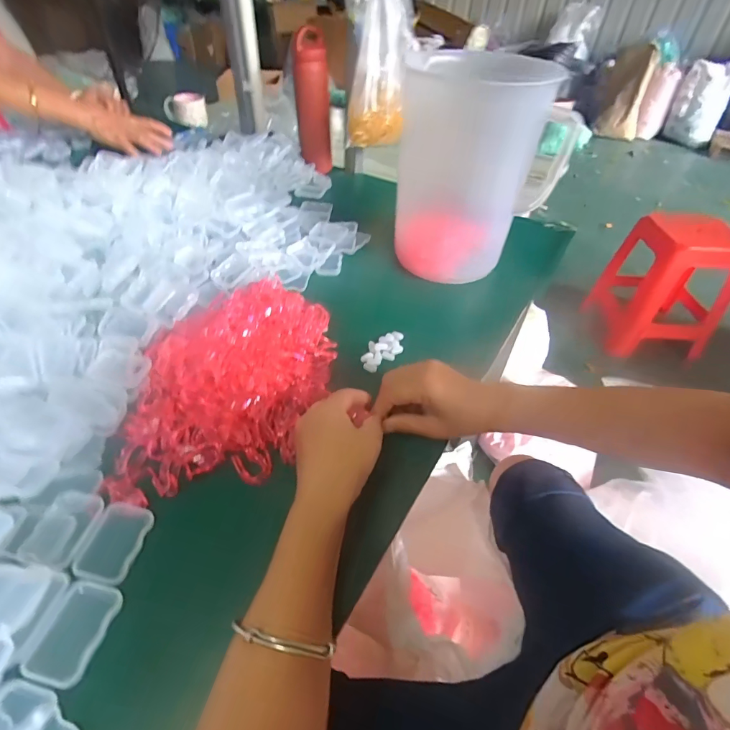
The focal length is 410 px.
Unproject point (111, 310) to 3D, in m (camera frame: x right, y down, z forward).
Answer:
(-0.296, -0.063, 0.480)

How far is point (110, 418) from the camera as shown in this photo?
0.38 meters

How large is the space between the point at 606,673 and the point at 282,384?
0.35 m

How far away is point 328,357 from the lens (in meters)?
0.47

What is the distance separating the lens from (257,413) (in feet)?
1.28

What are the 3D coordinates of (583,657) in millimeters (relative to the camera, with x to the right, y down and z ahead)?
(184, 246, 345)

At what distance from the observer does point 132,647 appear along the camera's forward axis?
15.75 inches

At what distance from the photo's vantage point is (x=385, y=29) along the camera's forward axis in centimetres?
69.9

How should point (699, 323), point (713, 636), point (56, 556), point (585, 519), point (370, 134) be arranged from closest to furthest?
point (713, 636) → point (56, 556) → point (585, 519) → point (370, 134) → point (699, 323)

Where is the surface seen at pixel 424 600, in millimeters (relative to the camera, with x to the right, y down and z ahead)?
(128, 508, 886)

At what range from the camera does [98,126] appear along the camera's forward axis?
86.6cm

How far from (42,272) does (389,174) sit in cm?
92.7

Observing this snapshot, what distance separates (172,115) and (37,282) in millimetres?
1173

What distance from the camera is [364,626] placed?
47.0 centimetres

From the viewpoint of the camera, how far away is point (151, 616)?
1.398ft

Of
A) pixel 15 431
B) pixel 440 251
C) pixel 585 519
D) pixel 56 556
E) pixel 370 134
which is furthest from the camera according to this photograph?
pixel 370 134

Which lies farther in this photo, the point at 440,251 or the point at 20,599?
the point at 440,251

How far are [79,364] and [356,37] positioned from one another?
0.70 metres

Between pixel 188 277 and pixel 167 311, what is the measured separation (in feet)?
0.17

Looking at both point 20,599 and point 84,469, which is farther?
point 84,469

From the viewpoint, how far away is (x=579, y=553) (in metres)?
0.51

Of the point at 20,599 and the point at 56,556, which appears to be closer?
the point at 20,599

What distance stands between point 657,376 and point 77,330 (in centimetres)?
192.9
